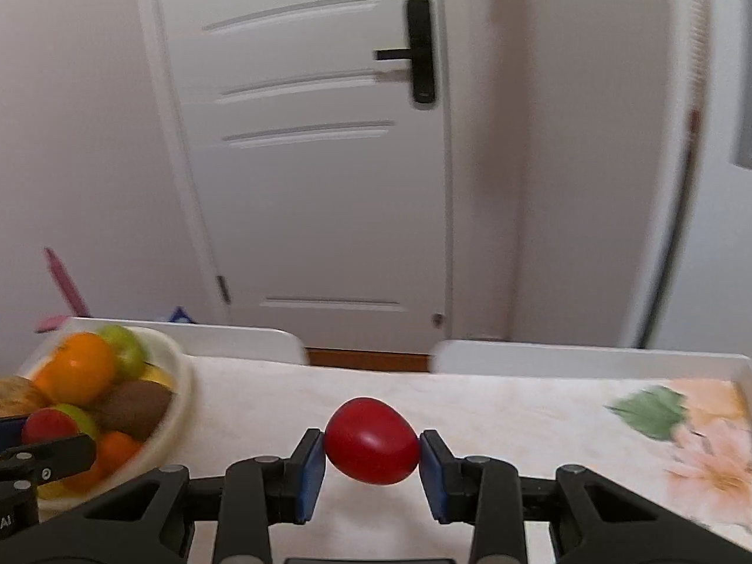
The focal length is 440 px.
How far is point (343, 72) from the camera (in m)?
0.944
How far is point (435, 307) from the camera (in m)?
1.341
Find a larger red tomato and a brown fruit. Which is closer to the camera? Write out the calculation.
Larger red tomato: at (370, 442), depth ≈ 12.9 cm
Brown fruit: at (132, 408), depth ≈ 28.2 cm
Compare the depths: 12.9 < 28.2
Answer: larger red tomato
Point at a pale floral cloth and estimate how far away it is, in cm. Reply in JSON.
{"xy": [680, 442], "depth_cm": 25.7}
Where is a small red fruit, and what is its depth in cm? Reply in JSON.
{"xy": [47, 424], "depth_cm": 16.2}
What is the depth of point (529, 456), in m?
0.271
